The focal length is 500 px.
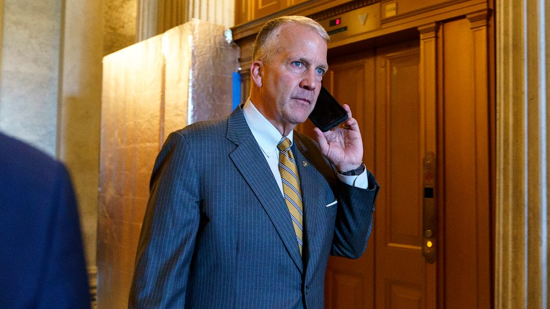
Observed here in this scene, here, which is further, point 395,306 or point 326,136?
point 395,306

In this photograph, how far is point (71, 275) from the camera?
0.48 meters

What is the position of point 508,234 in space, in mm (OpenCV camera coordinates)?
(1058, 360, 2277)

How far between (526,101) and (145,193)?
9.70 ft

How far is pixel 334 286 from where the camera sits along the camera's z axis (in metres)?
3.45

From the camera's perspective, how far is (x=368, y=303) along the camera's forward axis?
10.5 feet

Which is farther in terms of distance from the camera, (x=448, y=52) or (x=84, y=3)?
(x=84, y=3)

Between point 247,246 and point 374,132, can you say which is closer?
point 247,246

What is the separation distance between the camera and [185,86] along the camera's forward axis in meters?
3.79

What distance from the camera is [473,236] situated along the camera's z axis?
256 cm

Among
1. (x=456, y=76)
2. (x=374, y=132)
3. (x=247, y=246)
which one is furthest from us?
(x=374, y=132)

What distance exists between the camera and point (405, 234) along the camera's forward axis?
9.93ft

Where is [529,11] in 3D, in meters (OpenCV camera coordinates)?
(1.15, -0.64, 2.26)

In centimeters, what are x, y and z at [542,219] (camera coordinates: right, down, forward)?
(115, 28, 216)

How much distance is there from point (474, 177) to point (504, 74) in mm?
540

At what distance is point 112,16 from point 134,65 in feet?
5.94

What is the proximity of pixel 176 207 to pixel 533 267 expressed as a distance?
1596 millimetres

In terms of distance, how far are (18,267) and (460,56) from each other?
2.58m

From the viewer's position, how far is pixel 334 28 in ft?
10.9

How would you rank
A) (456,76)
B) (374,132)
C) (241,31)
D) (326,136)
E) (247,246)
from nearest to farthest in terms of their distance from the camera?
(247,246), (326,136), (456,76), (374,132), (241,31)

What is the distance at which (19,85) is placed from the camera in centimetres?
566

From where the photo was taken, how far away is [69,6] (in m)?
5.73

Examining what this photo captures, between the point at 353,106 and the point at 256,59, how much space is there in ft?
5.26
